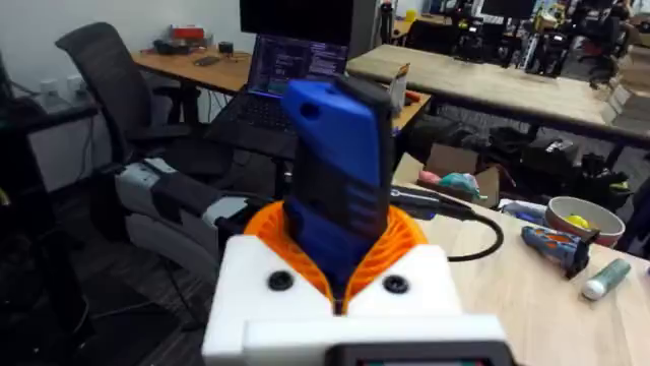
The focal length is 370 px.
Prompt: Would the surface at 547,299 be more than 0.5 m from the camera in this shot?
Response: yes

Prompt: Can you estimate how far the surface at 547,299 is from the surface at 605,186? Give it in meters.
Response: approximately 2.028 m

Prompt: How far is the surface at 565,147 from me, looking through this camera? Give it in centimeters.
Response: approximately 241.4 cm

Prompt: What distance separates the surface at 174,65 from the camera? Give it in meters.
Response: approximately 1.908 m

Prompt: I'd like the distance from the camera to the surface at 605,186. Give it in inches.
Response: approximately 86.4 in

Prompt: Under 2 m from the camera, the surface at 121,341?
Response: yes

